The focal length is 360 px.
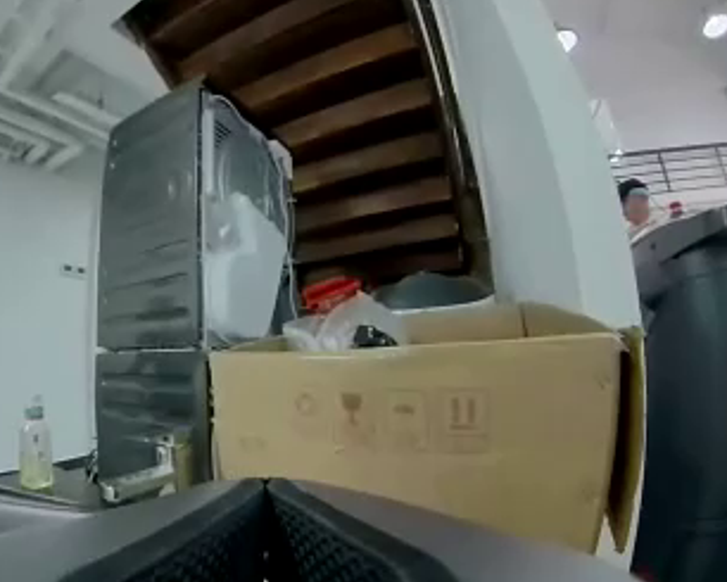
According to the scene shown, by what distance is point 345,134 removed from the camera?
6.001 ft

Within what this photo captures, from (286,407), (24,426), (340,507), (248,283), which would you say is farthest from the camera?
(248,283)

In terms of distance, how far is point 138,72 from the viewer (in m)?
1.503

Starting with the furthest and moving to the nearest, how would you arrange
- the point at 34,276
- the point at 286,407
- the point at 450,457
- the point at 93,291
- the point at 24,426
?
the point at 93,291
the point at 34,276
the point at 24,426
the point at 286,407
the point at 450,457

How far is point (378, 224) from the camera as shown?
2.352 metres

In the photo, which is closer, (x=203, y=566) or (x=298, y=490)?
(x=203, y=566)

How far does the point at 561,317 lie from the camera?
626mm

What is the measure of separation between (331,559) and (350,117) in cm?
193.9

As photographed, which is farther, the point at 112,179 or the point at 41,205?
the point at 41,205

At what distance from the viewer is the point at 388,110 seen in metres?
1.713

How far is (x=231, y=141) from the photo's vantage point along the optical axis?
1.060m

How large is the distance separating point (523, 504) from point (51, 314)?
2830mm

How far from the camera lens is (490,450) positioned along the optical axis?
371 millimetres

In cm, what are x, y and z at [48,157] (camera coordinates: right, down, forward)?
(-215.3, -98.9, 181.7)

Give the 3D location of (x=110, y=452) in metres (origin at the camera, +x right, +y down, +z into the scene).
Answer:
(-0.777, 0.527, 0.888)

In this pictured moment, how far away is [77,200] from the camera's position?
2.147 meters

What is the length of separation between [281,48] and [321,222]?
1047mm

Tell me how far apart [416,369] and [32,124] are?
2.585 m

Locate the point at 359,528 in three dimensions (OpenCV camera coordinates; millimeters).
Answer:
(2, 56, 77)

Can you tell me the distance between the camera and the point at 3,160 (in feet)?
5.234

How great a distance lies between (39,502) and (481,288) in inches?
55.05

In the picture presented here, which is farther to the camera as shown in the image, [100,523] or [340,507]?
[340,507]

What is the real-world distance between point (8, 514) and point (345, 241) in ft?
7.799
